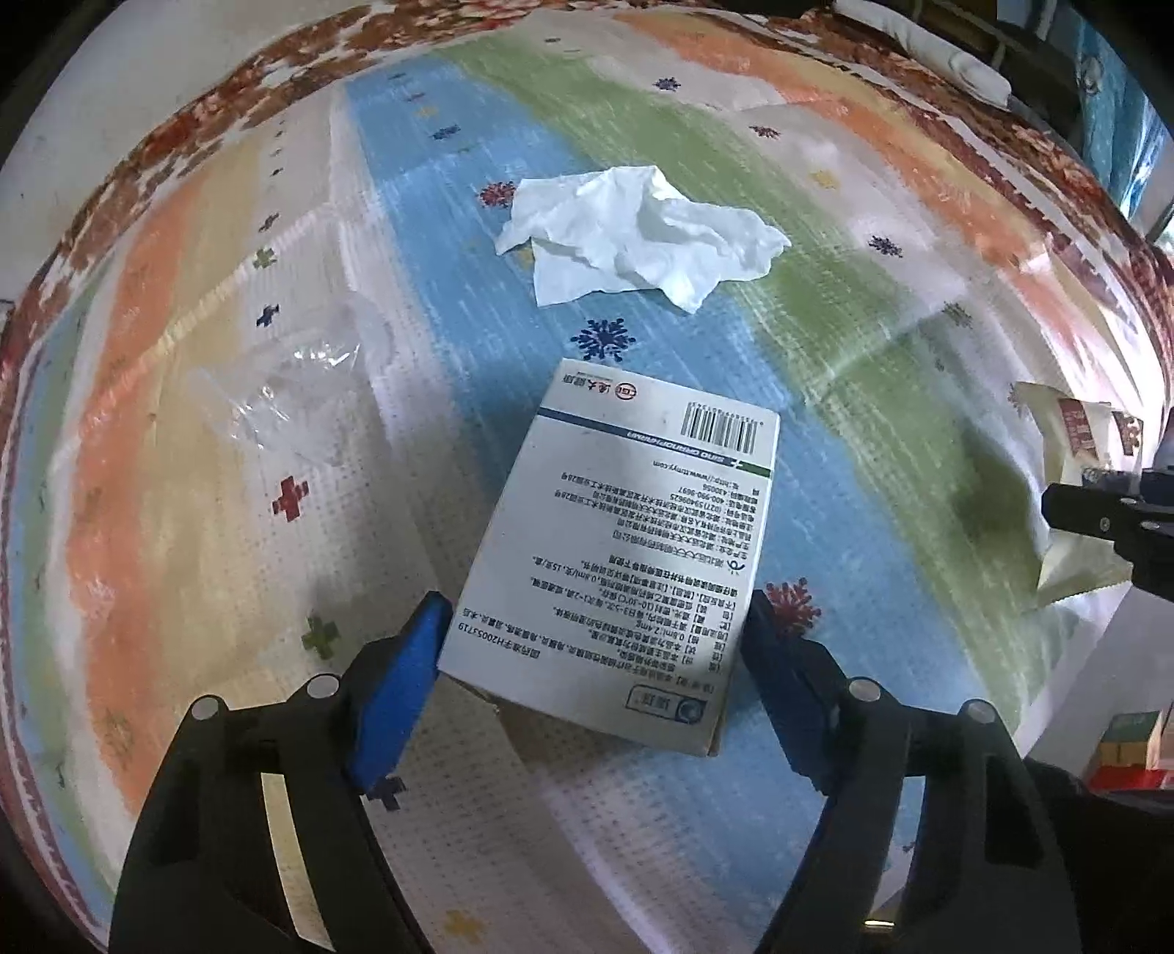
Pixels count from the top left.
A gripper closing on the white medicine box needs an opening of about 6.9 cm.
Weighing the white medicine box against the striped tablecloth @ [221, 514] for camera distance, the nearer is the white medicine box.
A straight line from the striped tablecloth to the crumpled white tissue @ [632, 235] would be 21.8 cm long.
